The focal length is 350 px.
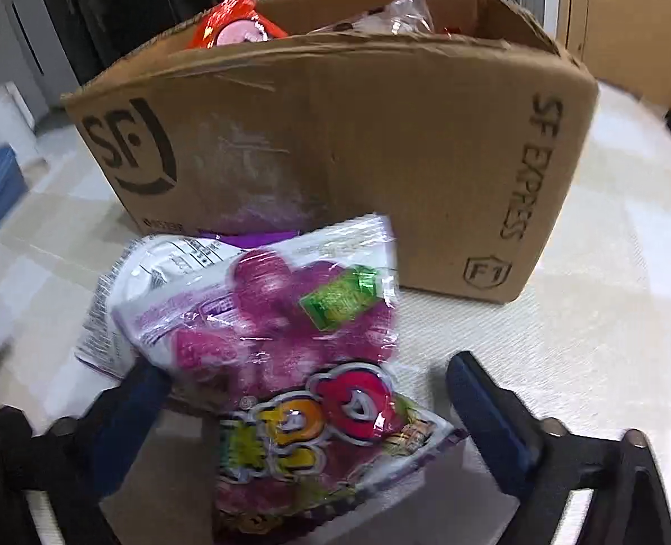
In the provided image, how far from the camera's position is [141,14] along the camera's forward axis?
1521 mm

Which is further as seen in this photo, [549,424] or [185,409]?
[185,409]

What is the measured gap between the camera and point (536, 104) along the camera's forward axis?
0.072 metres

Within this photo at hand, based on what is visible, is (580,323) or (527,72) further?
(580,323)

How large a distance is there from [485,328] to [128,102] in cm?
18.1

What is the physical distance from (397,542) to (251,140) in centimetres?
15.7

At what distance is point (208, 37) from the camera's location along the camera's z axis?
5.85 inches

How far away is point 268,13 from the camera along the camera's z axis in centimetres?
19.5

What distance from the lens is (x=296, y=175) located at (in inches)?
4.68

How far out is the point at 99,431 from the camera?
0.065 m

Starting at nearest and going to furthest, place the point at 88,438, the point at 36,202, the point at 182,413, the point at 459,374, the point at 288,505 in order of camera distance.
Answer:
the point at 88,438 → the point at 288,505 → the point at 459,374 → the point at 182,413 → the point at 36,202

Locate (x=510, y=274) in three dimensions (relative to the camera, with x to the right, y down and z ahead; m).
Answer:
(0.074, 0.001, 0.133)

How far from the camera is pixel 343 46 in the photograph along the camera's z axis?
0.253 ft

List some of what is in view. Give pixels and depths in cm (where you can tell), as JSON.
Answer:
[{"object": "pink candy bag", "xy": [292, 377]}, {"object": "red packet", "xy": [236, 25], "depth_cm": 15.3}, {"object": "cardboard box", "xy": [348, 135], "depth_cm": 10.0}]

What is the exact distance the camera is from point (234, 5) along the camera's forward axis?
151mm

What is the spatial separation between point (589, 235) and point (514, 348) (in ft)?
0.334

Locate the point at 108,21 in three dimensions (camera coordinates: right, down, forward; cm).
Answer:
(-161.6, -183.9, 159.0)

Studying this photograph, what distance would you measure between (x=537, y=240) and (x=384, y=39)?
0.087m
